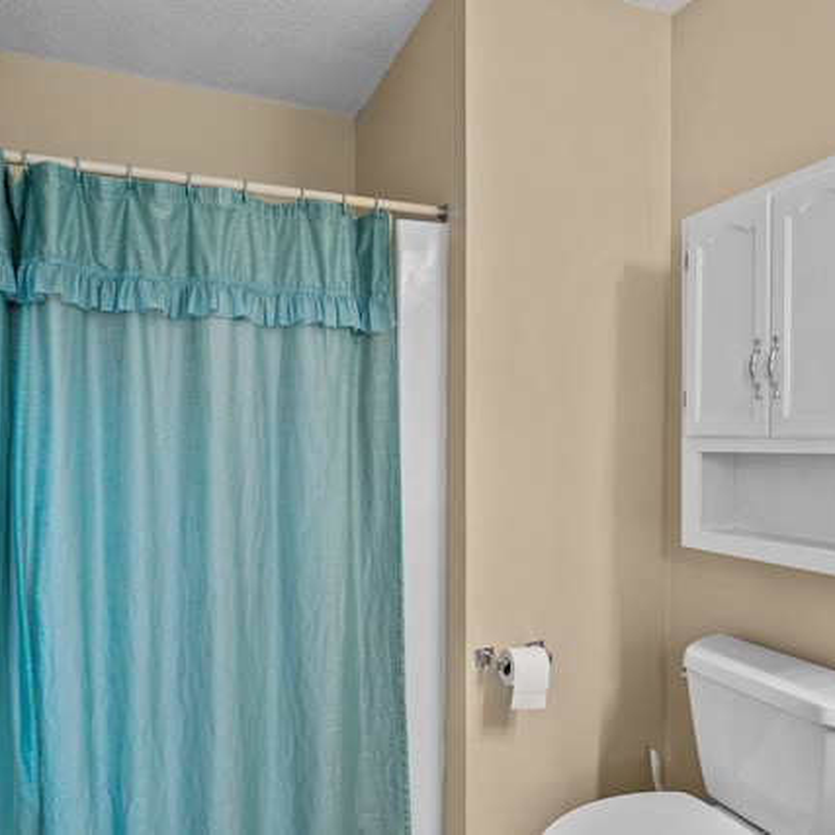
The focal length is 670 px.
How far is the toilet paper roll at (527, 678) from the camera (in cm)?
157.5
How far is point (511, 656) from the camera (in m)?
1.614
